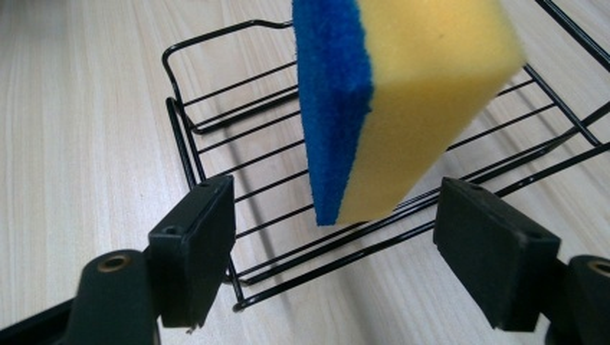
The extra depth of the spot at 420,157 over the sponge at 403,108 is 1.0in.
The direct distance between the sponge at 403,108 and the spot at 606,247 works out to 7.5in.
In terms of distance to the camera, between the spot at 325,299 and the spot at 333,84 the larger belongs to the spot at 325,299.
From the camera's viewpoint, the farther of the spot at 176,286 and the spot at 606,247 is the spot at 606,247.
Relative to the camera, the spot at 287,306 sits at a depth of 6.7in.
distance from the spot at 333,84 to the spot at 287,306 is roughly 5.8in
